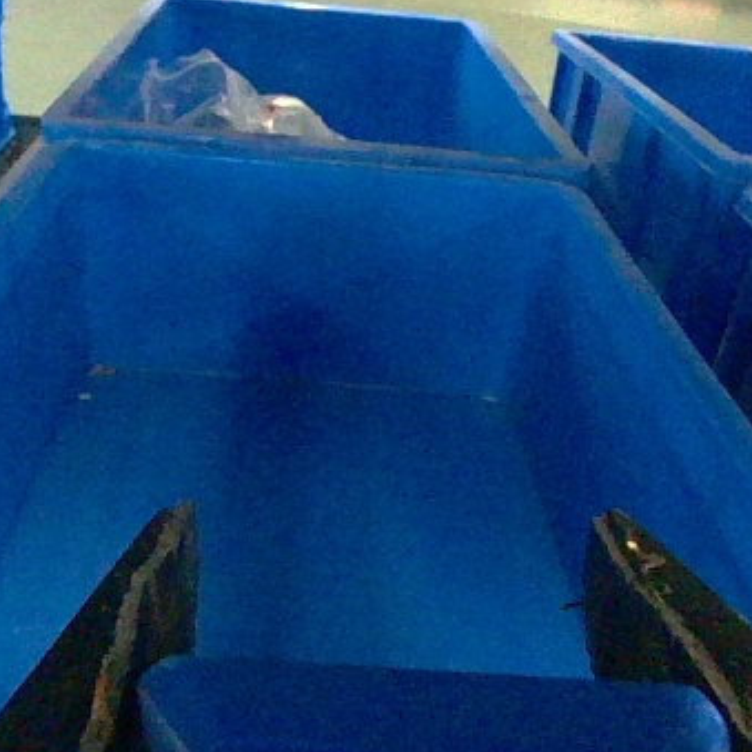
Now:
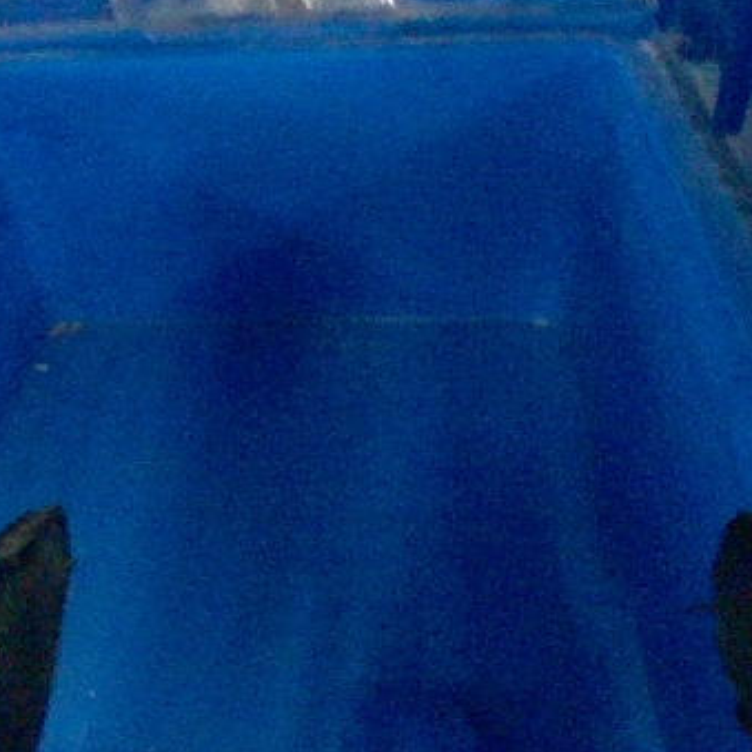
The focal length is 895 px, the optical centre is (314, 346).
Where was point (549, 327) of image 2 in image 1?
[496, 402]
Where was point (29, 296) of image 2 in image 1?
[81, 337]
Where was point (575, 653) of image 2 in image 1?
[526, 621]
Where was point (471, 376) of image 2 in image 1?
[437, 431]
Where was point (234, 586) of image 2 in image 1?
[257, 565]
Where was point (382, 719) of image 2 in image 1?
[383, 661]
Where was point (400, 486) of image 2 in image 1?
[385, 504]
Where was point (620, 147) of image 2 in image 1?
[565, 257]
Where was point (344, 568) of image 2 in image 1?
[345, 558]
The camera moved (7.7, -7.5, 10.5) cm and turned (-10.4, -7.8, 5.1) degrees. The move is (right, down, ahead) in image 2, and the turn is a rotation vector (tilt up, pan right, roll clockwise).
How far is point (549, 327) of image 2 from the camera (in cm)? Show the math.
Match in image 1: (496, 402)
Lens distortion: small
Corrected for the turn = (496, 402) rotated by (10.4, 7.8, -5.1) degrees = (626, 215)
Shift in y = 215 - 327 = -112 px
Pixels from centre = 215 - 346 = -131 px
Depth = (focal length · move down - pixels from centre · move ahead) / shift = (895 · (-7.5) - (-131) · 10.5) / (-112) = (-6712.5 - (-1375.5)) / (-112) = -5337 / (-112) = 47.7 cm
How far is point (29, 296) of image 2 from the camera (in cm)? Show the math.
Match in image 1: (81, 337)
Lens distortion: small
Corrected for the turn = (81, 337) rotated by (10.4, 7.8, -5.1) degrees = (198, 190)
Shift in x = 198 - 29 = 169 px
Pixels from centre = 198 - 314 = -116 px
Depth = (focal length · move right - pixels from centre · move ahead) / shift = (895 · 7.7 - (-116) · 10.5) / 169 = (6891.5 - (-1218)) / 169 = 8109.5 / 169 = 48.0 cm
